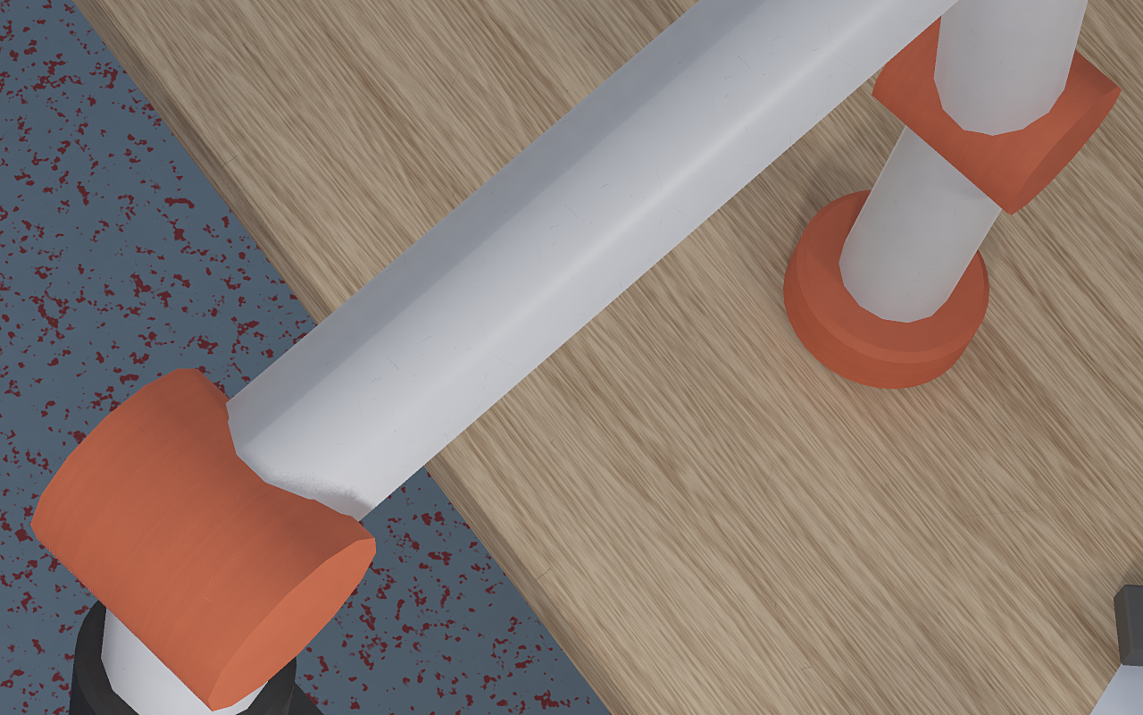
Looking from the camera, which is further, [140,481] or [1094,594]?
[1094,594]

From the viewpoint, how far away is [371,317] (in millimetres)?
964

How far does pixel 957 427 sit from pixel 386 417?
1.949 ft

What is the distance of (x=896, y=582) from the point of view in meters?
1.448

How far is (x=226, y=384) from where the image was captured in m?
2.152

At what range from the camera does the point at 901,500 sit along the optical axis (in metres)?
1.470

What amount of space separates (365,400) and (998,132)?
1.478ft

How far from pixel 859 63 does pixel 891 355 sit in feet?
1.578

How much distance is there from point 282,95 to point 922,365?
0.344 metres

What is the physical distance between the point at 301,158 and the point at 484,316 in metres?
0.552

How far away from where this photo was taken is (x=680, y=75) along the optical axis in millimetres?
983

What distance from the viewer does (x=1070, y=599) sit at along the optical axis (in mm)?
1461

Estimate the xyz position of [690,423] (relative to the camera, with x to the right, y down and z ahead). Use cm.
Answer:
(5.8, 3.2, 146.8)

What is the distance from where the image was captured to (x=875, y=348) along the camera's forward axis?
1.467 meters

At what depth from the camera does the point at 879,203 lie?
142.4 centimetres

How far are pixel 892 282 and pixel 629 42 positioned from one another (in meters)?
0.213

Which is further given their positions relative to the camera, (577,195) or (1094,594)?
(1094,594)

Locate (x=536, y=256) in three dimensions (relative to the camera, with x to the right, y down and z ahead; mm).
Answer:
(-11, -32, 967)

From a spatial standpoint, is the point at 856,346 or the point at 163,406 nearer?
the point at 163,406

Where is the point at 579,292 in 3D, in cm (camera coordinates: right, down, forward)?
(0.2, -2.1, 97.5)

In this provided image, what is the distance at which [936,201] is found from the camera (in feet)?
4.538
